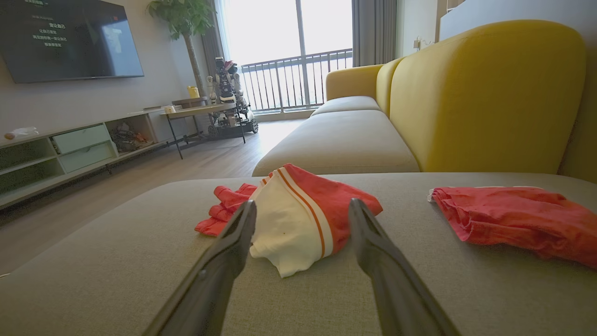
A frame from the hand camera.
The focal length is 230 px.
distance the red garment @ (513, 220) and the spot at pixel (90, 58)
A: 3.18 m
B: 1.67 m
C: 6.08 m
A
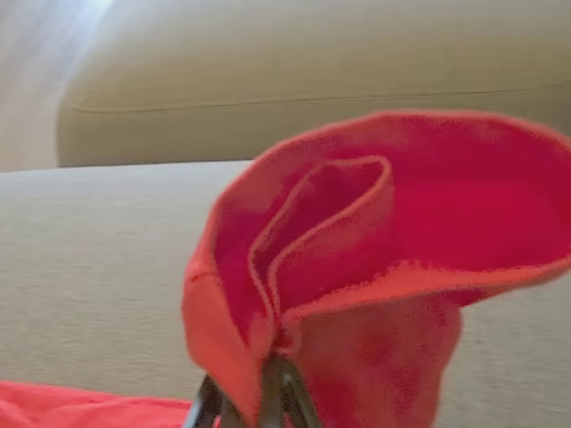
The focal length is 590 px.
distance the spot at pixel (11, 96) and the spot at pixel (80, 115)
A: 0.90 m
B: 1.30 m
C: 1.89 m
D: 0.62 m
A
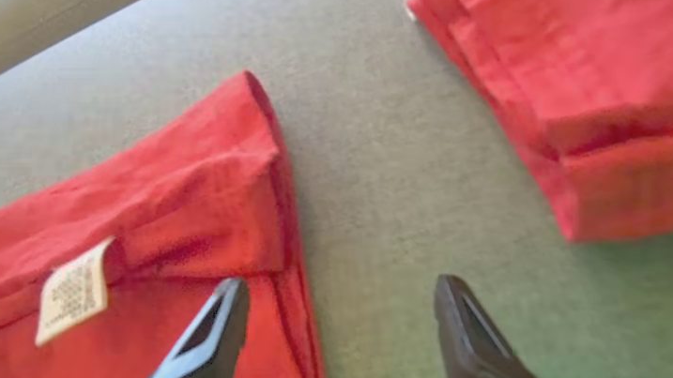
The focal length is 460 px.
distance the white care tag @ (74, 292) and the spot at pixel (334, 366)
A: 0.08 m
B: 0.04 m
A
